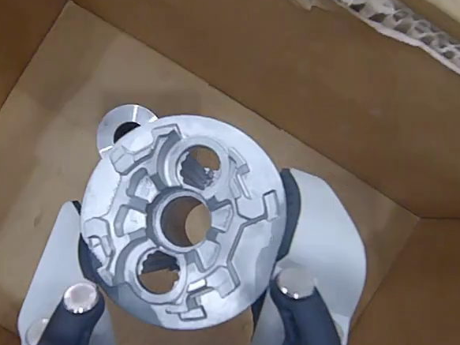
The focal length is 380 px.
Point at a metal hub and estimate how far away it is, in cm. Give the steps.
Position in the image: (179, 275)
Endpoints: (150, 322), (212, 119)
Apparent size = √((212 - 150)² + (322 - 119)²) = 212 px
True size ≈ 5.5 cm
Depth = focal length × true size / apparent size = 380 × 5.5 / 212 = 9.9 cm
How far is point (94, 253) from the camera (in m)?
0.100
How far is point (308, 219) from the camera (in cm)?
9.4
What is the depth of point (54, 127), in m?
0.265
